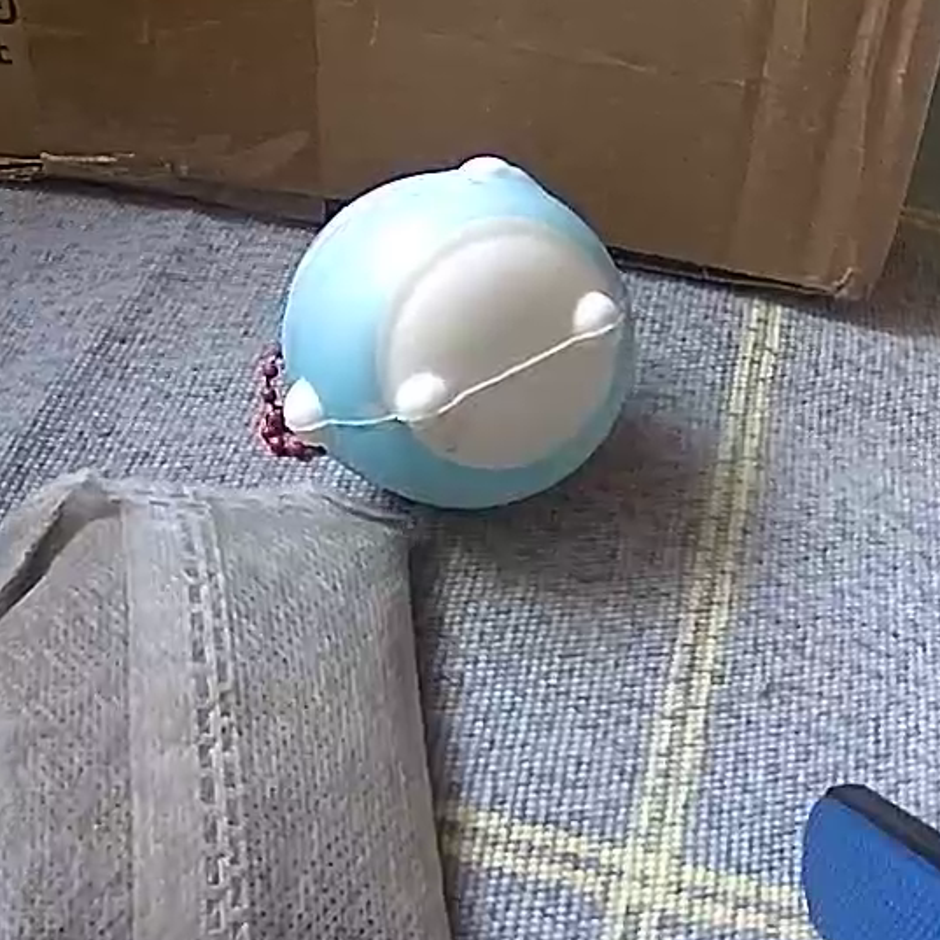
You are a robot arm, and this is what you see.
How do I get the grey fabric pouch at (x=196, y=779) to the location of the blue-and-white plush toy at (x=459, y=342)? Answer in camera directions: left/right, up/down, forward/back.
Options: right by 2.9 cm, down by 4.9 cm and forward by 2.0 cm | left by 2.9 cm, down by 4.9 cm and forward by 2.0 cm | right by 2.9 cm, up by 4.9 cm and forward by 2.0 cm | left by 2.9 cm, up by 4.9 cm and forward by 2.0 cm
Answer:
right by 2.9 cm, up by 4.9 cm and forward by 2.0 cm
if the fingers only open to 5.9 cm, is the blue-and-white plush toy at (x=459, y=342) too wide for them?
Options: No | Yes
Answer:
No
